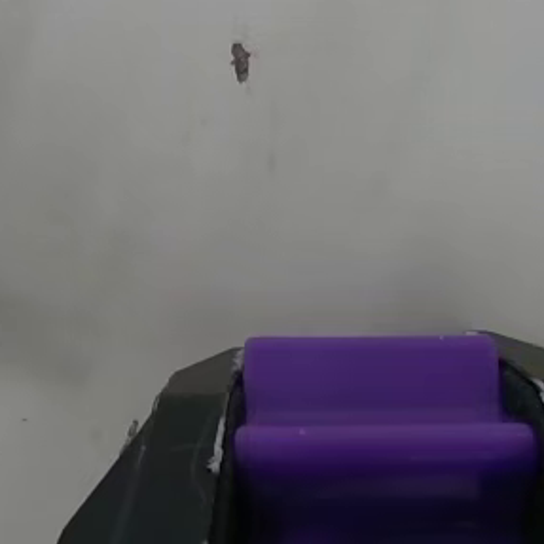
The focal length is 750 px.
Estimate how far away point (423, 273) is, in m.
0.104
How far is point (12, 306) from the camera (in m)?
0.112
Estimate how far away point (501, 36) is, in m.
0.112
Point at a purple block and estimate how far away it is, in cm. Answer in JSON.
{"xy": [389, 472], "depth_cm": 7.1}
